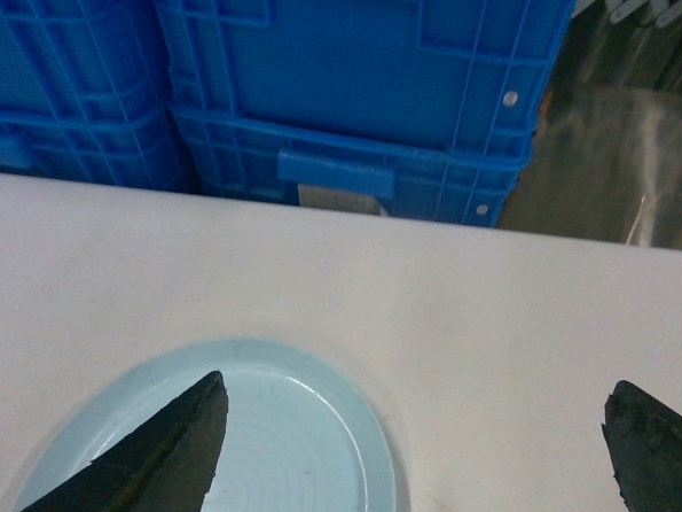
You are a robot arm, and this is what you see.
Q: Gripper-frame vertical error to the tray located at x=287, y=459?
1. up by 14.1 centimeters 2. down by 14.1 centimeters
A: 2.
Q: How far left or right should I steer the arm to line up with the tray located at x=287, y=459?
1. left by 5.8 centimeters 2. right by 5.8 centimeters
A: 1.
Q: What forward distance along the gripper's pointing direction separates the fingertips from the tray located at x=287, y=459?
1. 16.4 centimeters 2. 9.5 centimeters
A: 2.
